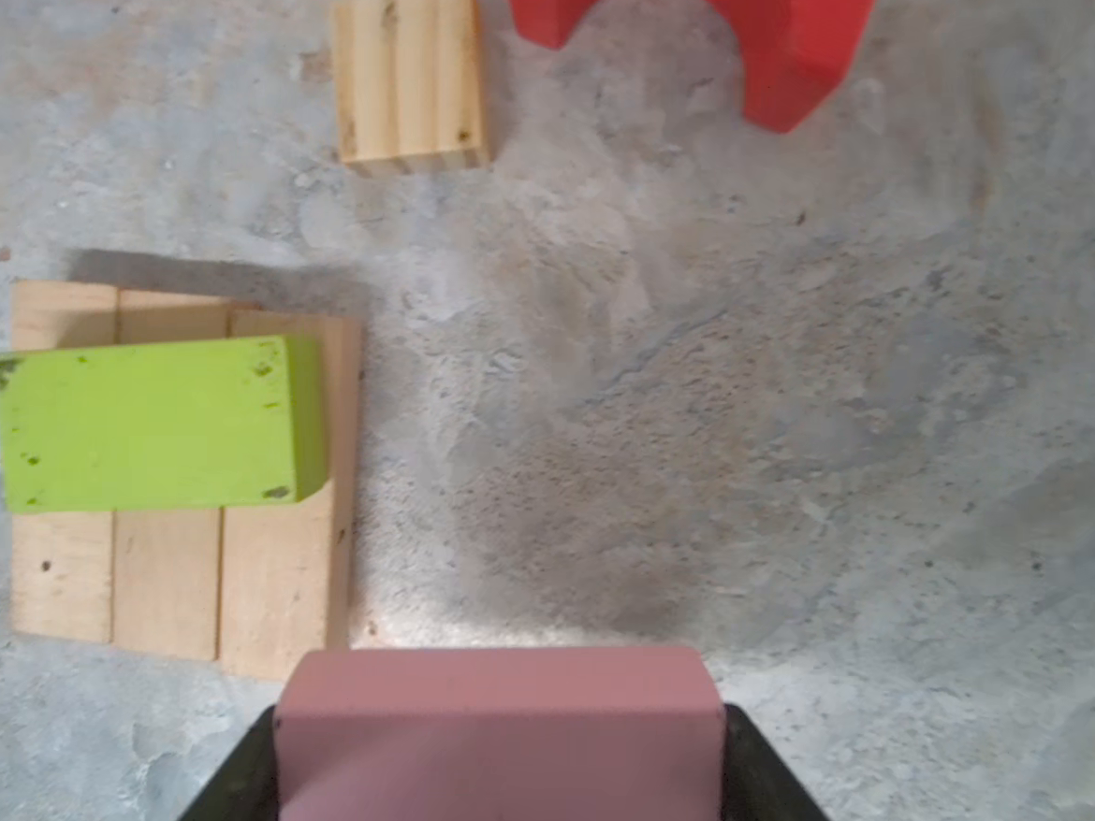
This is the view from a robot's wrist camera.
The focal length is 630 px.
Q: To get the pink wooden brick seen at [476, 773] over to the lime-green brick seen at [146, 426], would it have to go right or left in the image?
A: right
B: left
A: B
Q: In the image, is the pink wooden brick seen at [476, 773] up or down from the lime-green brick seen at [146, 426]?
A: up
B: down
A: B
